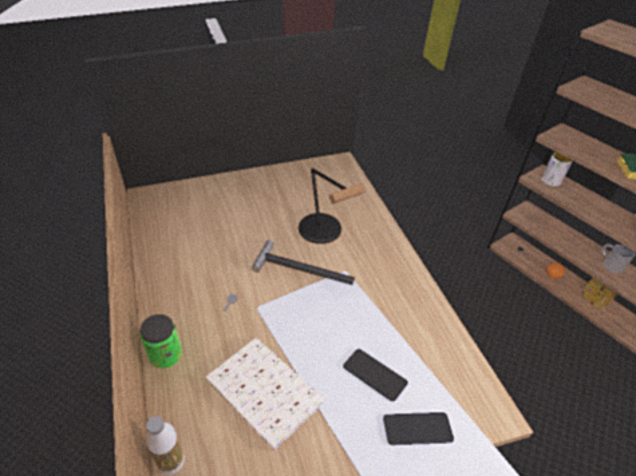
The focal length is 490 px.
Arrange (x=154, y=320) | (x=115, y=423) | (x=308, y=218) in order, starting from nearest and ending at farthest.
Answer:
(x=115, y=423), (x=154, y=320), (x=308, y=218)

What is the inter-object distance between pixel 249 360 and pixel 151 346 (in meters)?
0.228

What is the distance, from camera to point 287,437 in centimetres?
103.2

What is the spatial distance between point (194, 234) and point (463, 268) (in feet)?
4.520

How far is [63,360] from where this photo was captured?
186.9 cm

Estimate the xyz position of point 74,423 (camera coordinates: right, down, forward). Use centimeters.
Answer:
(-88.0, 67.0, 169.0)

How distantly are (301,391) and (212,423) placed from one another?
0.687 feet

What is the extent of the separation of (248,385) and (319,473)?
0.242 metres

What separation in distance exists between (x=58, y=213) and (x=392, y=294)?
196.1cm

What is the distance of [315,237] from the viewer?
57.46 inches

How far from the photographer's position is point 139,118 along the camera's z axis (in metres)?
1.461

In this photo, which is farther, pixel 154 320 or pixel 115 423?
pixel 154 320

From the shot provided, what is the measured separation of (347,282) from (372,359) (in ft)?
0.781

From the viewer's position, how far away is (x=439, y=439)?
104.5cm

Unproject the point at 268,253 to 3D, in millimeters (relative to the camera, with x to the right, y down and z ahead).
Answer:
(-142, 44, 1390)

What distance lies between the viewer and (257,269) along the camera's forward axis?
4.446 ft

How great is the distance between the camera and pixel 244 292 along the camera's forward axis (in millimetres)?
1318

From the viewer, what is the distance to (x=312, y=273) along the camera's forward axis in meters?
1.358

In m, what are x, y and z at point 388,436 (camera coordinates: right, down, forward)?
(0.149, 0.422, 1.042)

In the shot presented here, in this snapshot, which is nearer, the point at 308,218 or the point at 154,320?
the point at 154,320

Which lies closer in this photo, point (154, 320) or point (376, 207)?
point (154, 320)

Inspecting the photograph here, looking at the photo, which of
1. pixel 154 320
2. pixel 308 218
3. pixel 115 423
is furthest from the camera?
pixel 308 218

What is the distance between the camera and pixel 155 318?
1.095 m
